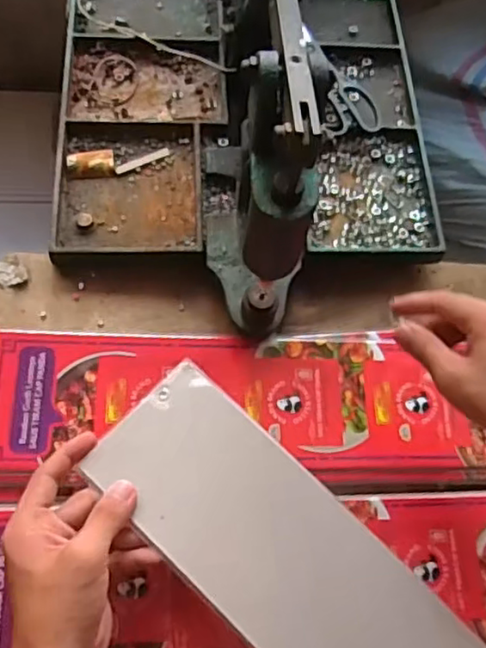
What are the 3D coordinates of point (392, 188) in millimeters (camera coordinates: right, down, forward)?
(149, -135, 625)

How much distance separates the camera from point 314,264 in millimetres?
598

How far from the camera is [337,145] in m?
0.64

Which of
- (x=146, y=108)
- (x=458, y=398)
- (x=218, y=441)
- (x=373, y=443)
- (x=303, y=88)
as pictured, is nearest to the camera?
(x=303, y=88)

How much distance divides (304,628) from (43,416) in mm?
248

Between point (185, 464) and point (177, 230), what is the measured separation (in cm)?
22.7

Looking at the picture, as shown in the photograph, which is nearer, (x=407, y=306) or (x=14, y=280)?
(x=407, y=306)

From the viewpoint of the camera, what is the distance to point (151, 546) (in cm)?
43.3

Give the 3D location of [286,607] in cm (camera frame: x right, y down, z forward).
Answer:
(2.9, 18.8, 42.9)

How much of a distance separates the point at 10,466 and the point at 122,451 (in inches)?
3.80

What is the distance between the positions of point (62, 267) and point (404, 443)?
1.097 feet

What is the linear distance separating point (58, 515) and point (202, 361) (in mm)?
164

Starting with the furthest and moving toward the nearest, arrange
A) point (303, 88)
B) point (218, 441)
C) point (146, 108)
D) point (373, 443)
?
point (146, 108) → point (373, 443) → point (218, 441) → point (303, 88)

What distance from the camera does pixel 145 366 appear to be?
53.1cm

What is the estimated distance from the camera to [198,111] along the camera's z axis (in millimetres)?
649

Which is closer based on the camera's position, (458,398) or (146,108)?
(458,398)

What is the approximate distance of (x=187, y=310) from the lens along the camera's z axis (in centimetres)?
57.6

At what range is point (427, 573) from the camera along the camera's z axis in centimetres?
49.5

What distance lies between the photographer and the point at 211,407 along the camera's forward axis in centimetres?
48.2

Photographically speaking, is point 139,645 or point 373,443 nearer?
point 139,645

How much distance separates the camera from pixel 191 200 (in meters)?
0.60

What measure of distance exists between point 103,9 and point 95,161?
21.6cm

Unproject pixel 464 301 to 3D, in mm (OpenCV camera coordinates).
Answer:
(154, -16, 439)
